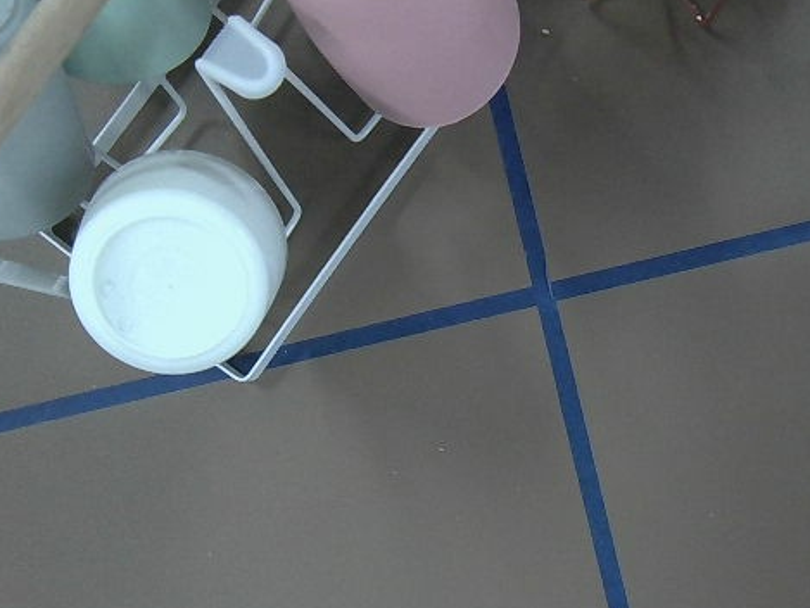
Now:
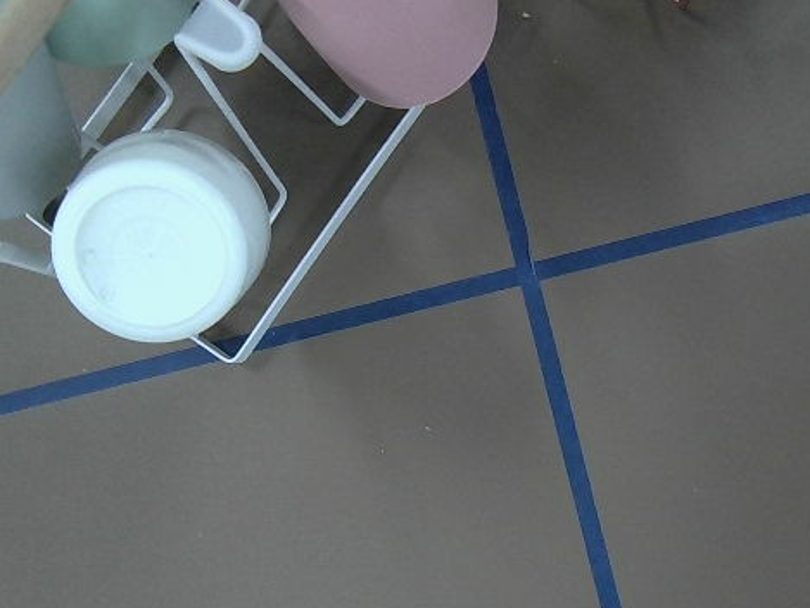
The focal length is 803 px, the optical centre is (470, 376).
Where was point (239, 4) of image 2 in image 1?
[256, 20]
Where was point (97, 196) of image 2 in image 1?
[118, 225]
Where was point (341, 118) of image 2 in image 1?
[356, 134]
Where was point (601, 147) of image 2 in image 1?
[620, 166]
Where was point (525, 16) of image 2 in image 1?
[545, 32]
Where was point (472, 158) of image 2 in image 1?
[489, 175]
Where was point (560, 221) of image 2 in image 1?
[577, 241]
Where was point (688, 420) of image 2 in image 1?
[704, 444]
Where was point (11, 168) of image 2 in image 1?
[25, 188]
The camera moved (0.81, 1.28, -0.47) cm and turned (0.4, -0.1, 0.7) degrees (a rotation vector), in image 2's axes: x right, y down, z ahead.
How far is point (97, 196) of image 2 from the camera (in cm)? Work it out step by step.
In image 1: (118, 225)
Lens distortion: small
With the camera's turn undone = (118, 225) rotated by (-0.4, 0.1, -0.7) degrees = (118, 235)
Shift in y = 235 - 196 = 39 px
Pixels from centre = 235 - 376 = -141 px
Depth = (focal length · move down - pixels from centre · move ahead) / shift = (803 · 1.28 - (-141) · (-0.47)) / 39 = (1027.84 - 66.27) / 39 = 961.57 / 39 = 24.7 cm
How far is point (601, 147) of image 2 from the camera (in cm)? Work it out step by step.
In image 1: (620, 166)
Lens distortion: small
With the camera's turn undone = (620, 166) rotated by (-0.4, 0.1, -0.7) degrees = (619, 170)
Shift in y = 170 - 147 = 23 px
Pixels from centre = 170 - 376 = -206 px
Depth = (focal length · move down - pixels from centre · move ahead) / shift = (803 · 1.28 - (-206) · (-0.47)) / 23 = (1027.84 - 96.82) / 23 = 931.02 / 23 = 40.5 cm
